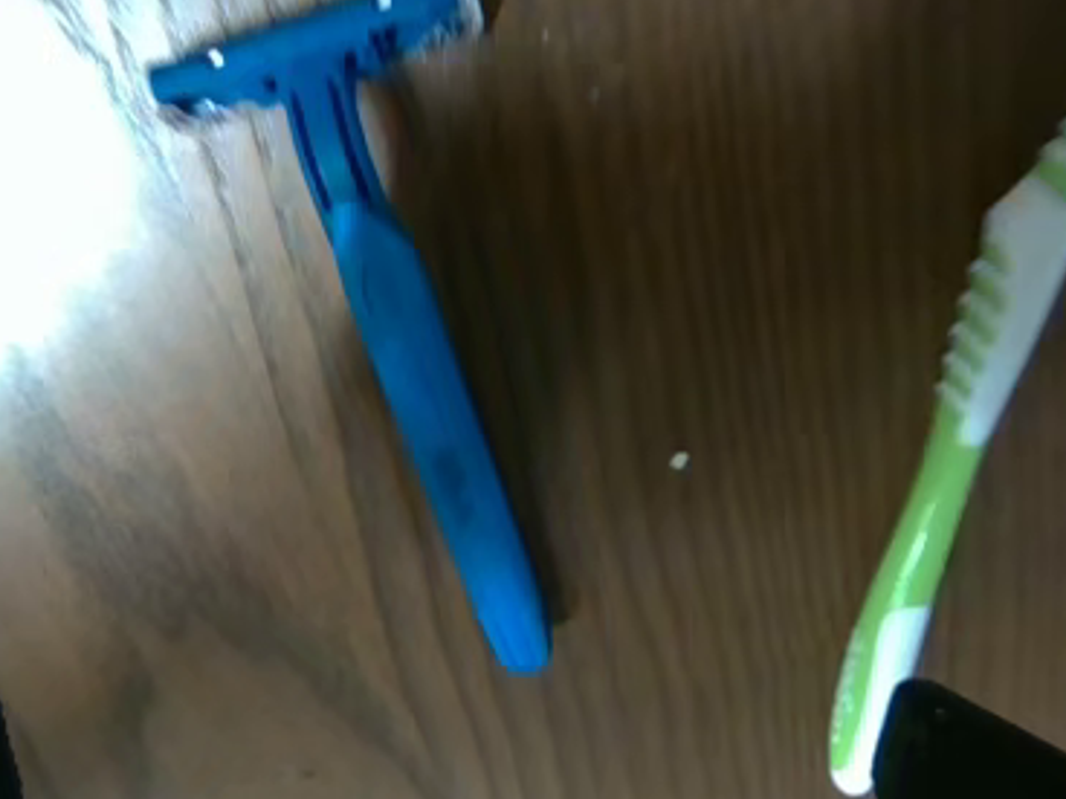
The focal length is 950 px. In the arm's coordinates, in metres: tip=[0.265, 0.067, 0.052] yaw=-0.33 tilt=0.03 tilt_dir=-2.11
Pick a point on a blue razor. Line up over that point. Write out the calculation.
Blue razor: pixel (302, 65)
Spot straight below the gripper: (418, 470)
Offset right in the image ≈ -0.014 m
Offset up in the image ≈ 0.057 m
Image right, in the arm's axes = (cos(yaw), sin(yaw)) = (cos(-0.33), sin(-0.33)) = (0.946, -0.324)
Image up, in the arm's axes = (-sin(yaw), cos(yaw)) = (0.324, 0.946)
Move = offset right · image right + offset up · image up = -0.014 · (0.946, -0.324) + 0.057 · (0.324, 0.946) = (0.005, 0.058) m
Target = tip + move = (0.265, 0.067) + (0.005, 0.058) = (0.270, 0.125) m
Length of the move = √(0.005² + 0.058²) = 0.058 m
Lined up to begin with (within 0.02 m)? 0.058 ≥ 0.02, so no
